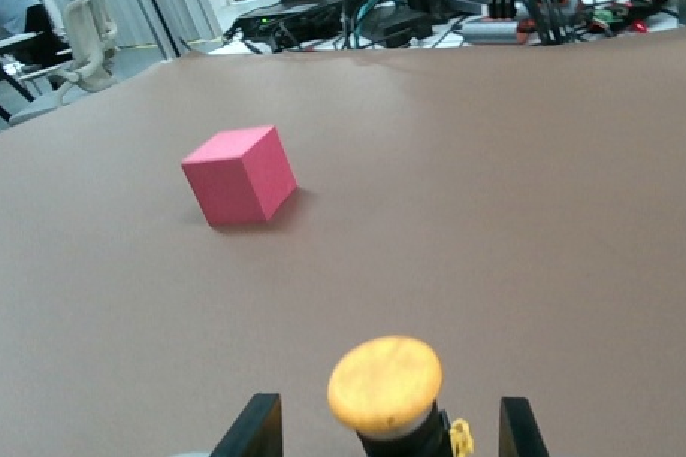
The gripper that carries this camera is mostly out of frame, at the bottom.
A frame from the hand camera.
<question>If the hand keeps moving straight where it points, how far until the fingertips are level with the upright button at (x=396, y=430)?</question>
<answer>approx. 0.3 in</answer>
